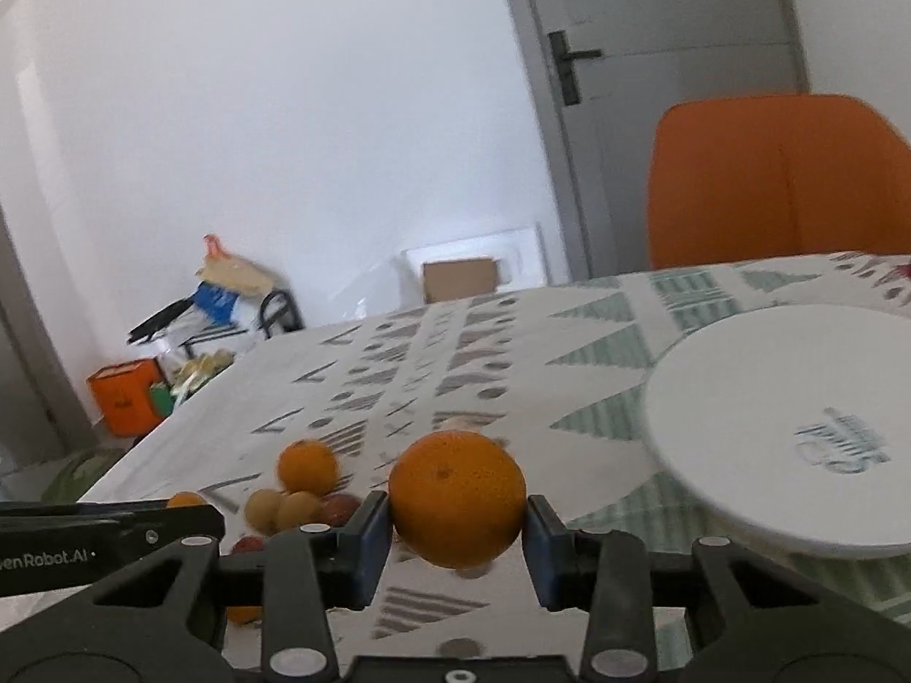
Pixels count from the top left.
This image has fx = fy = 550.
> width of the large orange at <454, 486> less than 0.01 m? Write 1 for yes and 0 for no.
0
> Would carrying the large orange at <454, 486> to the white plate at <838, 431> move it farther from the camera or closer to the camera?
farther
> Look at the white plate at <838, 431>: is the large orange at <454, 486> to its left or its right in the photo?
left
